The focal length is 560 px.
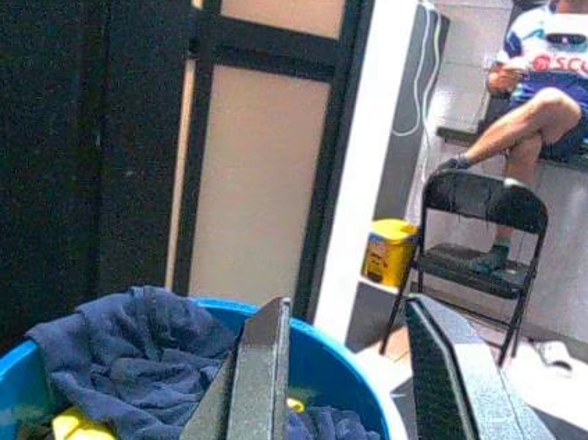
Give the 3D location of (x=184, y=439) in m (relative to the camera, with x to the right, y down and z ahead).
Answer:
(-0.015, 0.030, 0.076)

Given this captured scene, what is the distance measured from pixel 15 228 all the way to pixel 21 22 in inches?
6.17

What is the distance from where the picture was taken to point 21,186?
446mm

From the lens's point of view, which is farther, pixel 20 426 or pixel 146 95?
pixel 146 95

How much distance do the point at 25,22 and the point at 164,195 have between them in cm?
20.8

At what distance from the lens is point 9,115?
42.4 centimetres

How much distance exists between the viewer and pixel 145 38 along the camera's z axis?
50.6cm

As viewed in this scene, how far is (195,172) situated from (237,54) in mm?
229

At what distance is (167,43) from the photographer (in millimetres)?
528

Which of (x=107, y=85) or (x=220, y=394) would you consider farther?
(x=107, y=85)

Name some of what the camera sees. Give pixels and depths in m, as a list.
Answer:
- seated person (553, 60): 1.960 m

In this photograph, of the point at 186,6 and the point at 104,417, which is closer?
the point at 104,417

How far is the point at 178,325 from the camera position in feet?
1.545

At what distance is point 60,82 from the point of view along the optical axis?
0.452 metres

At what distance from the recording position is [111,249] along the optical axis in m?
0.534

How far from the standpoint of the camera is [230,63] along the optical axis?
104.0cm

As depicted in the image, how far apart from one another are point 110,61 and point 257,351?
1.485 ft

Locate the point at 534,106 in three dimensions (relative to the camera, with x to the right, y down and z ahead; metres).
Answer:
(0.748, -0.355, 1.778)
